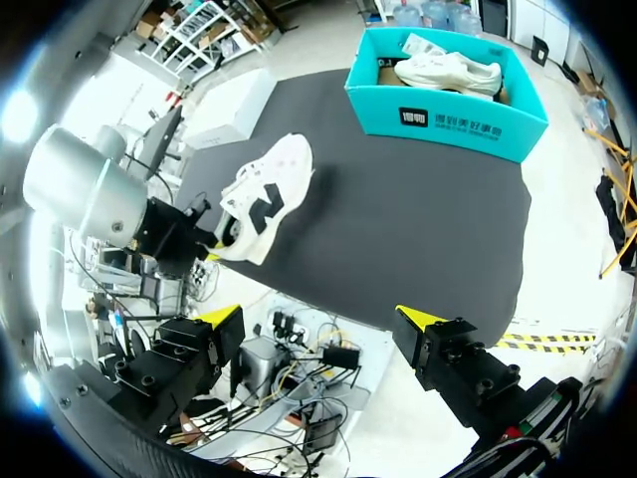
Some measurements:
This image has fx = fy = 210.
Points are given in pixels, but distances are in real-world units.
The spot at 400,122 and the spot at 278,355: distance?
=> 119.3 cm
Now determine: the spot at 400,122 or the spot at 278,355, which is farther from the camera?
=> the spot at 278,355
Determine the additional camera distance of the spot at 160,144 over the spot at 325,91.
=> 65.7 cm
